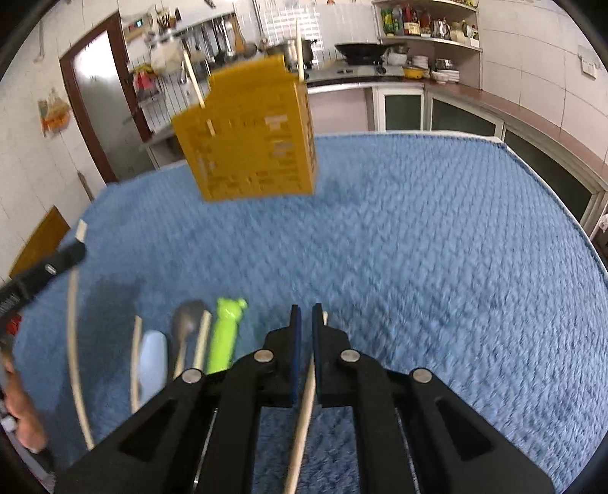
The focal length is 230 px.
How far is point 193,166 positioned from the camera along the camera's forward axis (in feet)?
0.845

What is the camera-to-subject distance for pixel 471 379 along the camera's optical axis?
107mm

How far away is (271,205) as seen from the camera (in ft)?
0.874

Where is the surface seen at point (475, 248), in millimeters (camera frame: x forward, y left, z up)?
(177, -161, 1)

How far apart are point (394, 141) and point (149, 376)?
0.450 m

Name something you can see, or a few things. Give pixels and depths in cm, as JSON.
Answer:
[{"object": "pale blue spoon", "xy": [152, 361], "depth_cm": 14.2}, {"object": "green bear-handled utensil", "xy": [226, 334], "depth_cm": 15.3}, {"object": "wooden chopstick", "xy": [304, 418], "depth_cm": 11.3}, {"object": "holder", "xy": [251, 148], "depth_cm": 23.5}, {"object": "grey spoon", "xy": [188, 315], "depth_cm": 17.0}]

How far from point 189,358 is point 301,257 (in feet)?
0.418

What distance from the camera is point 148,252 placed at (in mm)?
249

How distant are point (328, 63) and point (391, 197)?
1.516 metres

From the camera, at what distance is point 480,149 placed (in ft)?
1.027

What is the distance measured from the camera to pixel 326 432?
0.351 ft

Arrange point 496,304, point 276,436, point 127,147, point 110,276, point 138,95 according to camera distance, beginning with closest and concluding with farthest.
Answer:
point 276,436 → point 496,304 → point 110,276 → point 138,95 → point 127,147

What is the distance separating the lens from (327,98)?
977mm

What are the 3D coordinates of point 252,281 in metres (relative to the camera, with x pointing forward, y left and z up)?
(0.194, 0.044, -0.027)

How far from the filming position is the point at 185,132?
0.729 ft

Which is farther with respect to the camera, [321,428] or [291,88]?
[291,88]

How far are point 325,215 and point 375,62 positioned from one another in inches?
50.94

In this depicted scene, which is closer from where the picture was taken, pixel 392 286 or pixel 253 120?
pixel 392 286
